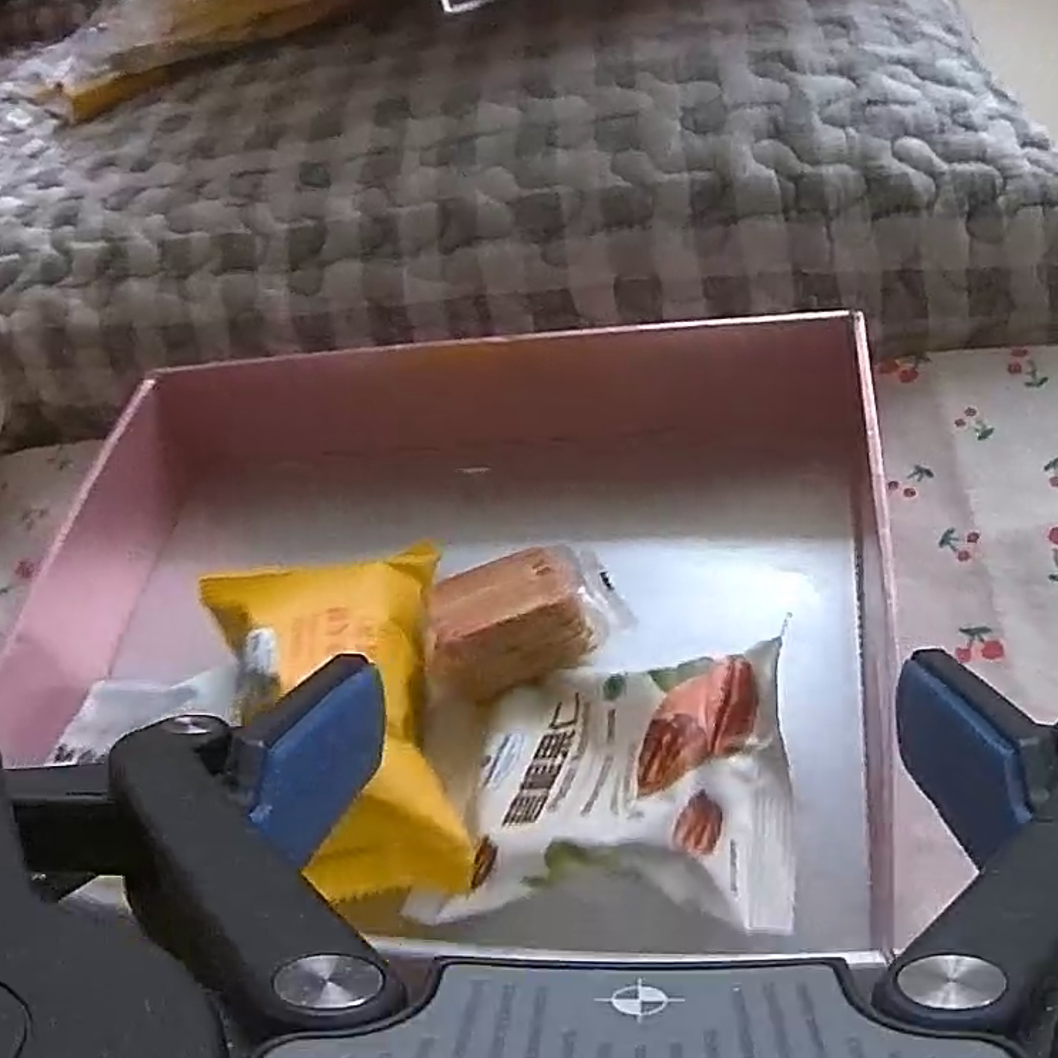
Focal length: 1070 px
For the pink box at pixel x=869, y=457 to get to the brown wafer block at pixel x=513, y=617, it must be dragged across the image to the left.
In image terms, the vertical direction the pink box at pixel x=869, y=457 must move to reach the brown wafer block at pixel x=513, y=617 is down.
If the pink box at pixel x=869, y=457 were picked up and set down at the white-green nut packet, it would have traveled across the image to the left.
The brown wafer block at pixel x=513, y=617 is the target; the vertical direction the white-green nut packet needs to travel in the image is up.
